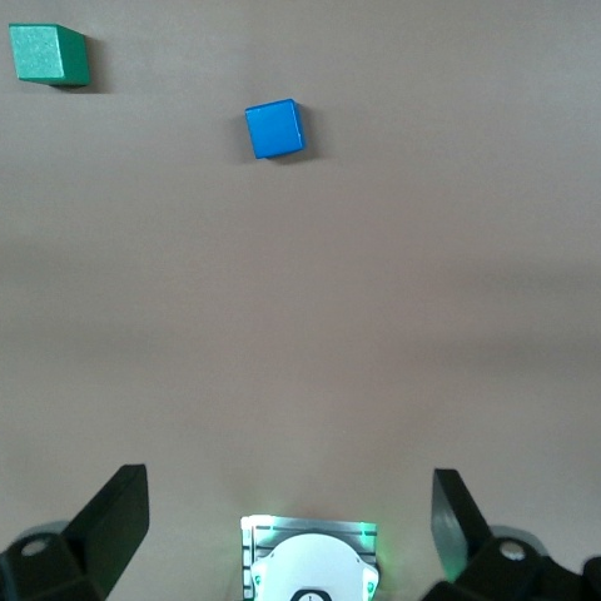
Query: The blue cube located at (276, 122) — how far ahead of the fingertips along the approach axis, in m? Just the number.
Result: 0.339
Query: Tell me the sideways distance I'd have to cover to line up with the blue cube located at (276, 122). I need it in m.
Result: left: 0.037
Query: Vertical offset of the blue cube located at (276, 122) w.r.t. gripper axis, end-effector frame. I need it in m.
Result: up: 0.200
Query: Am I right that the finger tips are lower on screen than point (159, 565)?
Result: no
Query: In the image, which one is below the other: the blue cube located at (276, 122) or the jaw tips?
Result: the jaw tips
